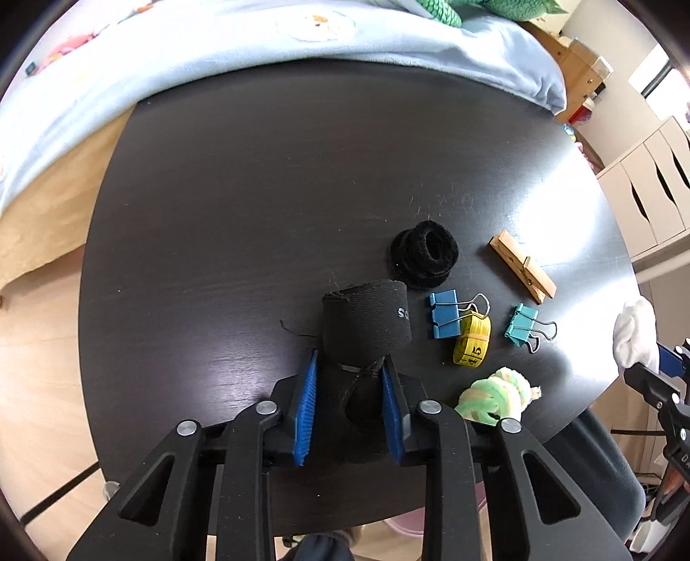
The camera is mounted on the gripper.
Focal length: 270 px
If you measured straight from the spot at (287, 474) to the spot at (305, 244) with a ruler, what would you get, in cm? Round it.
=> 12
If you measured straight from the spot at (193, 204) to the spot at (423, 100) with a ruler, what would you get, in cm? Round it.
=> 22
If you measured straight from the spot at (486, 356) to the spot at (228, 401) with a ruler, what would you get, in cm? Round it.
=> 15
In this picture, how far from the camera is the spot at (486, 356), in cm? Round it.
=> 14
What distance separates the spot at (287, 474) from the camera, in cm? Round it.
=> 11
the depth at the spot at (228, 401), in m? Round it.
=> 0.12
